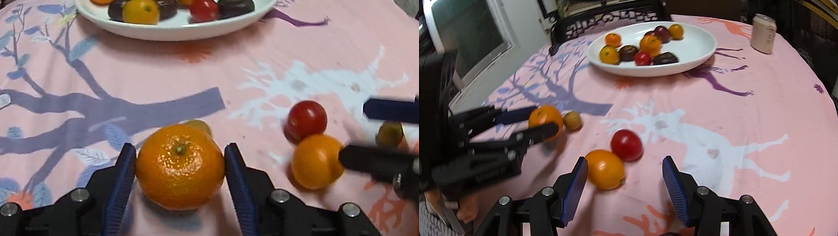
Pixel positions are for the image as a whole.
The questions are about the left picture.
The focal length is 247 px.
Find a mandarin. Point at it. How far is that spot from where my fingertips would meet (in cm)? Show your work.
Where the fingertips would meet: pixel (178, 149), depth ~ 13.1 cm
Mandarin: pixel (180, 167), depth ~ 10.7 cm
Forward = object depth - fingertip depth = 10.7 - 13.1 = -2.4 cm
Right of the fingertips ~ 0.1 cm
Down from the fingertips ~ 0.2 cm
Straight-line distance = sqrt(forward**2 + right**2 + down**2) = sqrt((-2.4)**2 + 0.1**2 + 0.2**2) = 2.4 cm
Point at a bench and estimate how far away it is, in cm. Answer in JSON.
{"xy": [139, 88], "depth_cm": 20.6}
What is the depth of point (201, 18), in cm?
24.1
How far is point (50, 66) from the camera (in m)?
0.226
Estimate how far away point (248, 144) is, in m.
0.167
